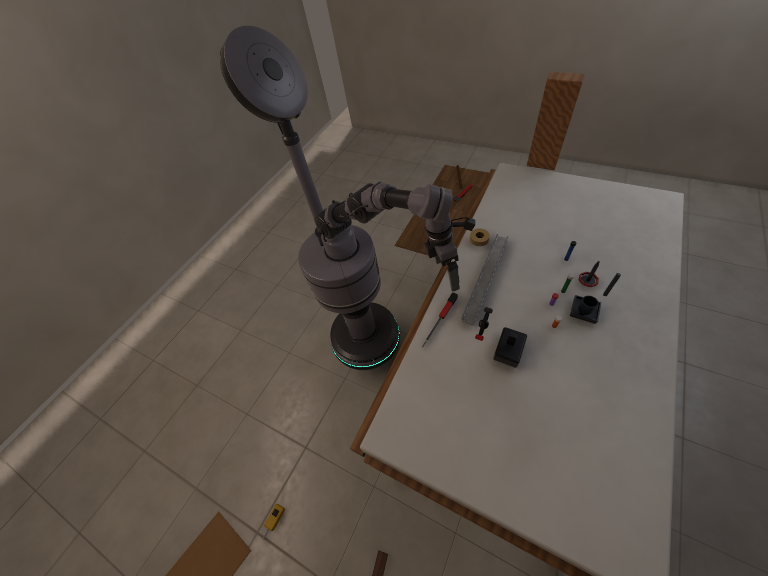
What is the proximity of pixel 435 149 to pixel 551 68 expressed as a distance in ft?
3.92

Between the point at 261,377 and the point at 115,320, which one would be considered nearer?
the point at 261,377

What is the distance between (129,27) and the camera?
85.63 inches

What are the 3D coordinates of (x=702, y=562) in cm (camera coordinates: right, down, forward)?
(138.5, 119.4, 149.9)

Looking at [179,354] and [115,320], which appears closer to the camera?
[179,354]

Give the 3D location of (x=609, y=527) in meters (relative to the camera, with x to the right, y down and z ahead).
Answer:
(0.635, 0.674, 0.971)

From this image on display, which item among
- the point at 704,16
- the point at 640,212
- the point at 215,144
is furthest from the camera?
the point at 215,144

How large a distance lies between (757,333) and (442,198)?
248.1 centimetres

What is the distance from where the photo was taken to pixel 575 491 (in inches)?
40.54

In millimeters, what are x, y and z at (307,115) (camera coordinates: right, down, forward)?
(-850, -1917, 3831)

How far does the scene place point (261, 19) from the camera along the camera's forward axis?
9.768 ft

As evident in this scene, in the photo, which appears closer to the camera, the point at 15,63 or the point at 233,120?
the point at 15,63

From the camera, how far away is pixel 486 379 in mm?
1261

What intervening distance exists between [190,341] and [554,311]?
2408 mm

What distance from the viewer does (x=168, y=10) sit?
7.668 feet

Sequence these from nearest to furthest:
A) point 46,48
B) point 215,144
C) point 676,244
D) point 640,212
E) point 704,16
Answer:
point 676,244, point 640,212, point 46,48, point 704,16, point 215,144

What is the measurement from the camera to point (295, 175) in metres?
3.60

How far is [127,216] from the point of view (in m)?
2.49

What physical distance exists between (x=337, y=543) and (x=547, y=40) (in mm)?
3572

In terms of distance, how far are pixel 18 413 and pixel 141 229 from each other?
56.21 inches

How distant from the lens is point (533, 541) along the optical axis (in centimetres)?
97.7

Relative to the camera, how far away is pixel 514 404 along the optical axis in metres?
1.20

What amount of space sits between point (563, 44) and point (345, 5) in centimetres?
188.4
